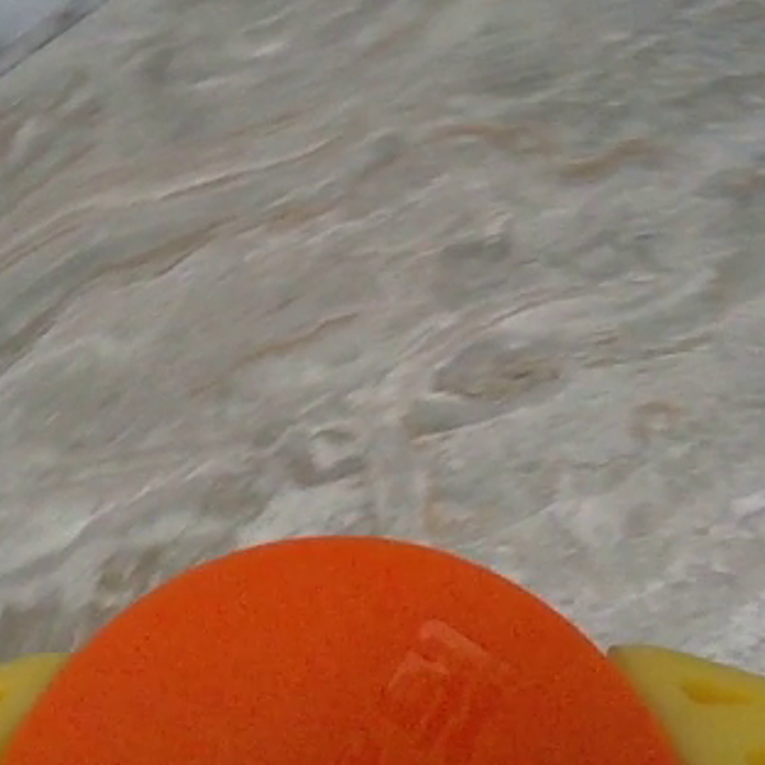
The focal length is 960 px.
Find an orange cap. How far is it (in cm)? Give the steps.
Location: (338, 729)
Endpoints: (18, 732), (661, 732)
Apparent size = 661 - 18 = 643 px
Physical size ≈ 4.8 cm
Depth = focal length · physical size / apparent size = 960 · 4.8 / 643 = 7.2 cm
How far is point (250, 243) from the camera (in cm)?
34.8
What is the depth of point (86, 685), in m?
0.07
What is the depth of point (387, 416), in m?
0.31
